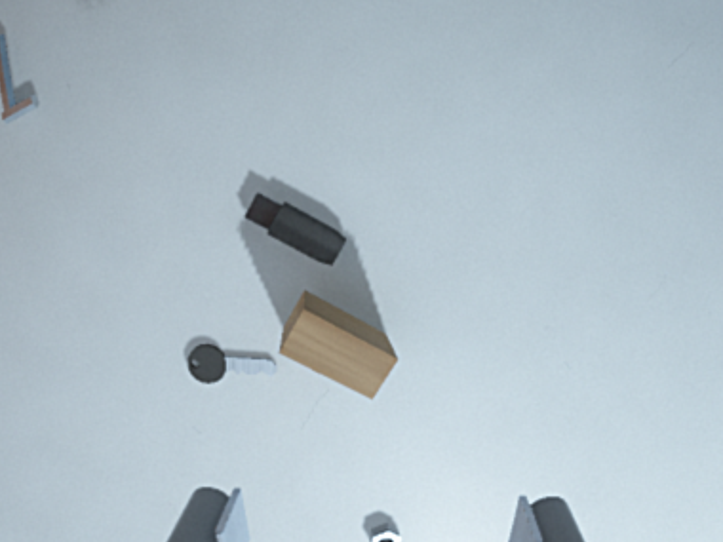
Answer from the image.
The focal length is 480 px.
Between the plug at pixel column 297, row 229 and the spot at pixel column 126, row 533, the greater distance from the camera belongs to the spot at pixel column 126, row 533.
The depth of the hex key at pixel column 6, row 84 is 172 mm.
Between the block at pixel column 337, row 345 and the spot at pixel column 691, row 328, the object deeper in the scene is the spot at pixel column 691, row 328.
